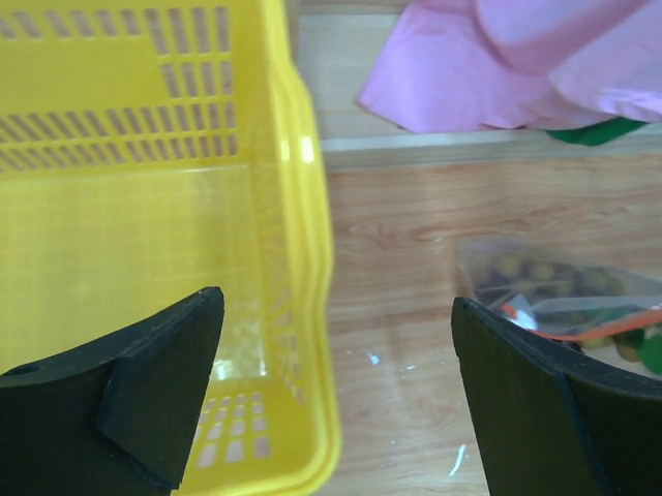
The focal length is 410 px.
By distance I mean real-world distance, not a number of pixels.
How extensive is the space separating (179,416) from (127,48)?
29.3cm

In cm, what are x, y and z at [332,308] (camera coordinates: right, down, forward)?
(-0.5, 6.3, 44.7)

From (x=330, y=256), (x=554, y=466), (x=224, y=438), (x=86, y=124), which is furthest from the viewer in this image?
(x=86, y=124)

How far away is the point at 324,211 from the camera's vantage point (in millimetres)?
218

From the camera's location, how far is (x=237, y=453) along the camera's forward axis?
0.750ft

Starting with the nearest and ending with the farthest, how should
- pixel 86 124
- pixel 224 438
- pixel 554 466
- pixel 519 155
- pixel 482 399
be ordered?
pixel 554 466
pixel 482 399
pixel 224 438
pixel 86 124
pixel 519 155

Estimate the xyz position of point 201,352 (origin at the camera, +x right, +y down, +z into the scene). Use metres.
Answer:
(-0.043, 0.032, 0.127)

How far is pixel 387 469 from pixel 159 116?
416 millimetres

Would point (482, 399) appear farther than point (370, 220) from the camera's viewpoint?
No

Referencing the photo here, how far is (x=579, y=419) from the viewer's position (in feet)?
0.23

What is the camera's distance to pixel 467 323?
0.13m

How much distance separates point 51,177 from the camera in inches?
17.00

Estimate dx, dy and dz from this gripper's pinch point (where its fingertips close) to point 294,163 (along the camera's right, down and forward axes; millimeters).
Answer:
(-23, -67, 74)

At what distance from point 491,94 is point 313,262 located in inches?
16.70

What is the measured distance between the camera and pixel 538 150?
49.9cm

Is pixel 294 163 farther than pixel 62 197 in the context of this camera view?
No

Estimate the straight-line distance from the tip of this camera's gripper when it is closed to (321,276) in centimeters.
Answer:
6.1

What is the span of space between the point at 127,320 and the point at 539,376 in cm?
42.0

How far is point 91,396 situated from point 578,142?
0.51m

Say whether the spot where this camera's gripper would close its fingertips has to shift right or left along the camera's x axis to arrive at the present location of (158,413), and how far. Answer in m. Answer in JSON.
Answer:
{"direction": "left", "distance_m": 0.043}

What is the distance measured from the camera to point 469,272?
1.562ft

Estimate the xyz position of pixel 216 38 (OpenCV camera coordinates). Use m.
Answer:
(-0.090, -0.159, 0.300)

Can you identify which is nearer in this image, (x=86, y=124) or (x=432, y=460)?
(x=86, y=124)

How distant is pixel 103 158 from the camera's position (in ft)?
1.38

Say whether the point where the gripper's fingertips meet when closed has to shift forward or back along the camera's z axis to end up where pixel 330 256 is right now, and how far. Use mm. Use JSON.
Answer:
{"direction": "forward", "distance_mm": 66}

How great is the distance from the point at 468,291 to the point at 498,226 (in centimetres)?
9.3

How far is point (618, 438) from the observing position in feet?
0.20
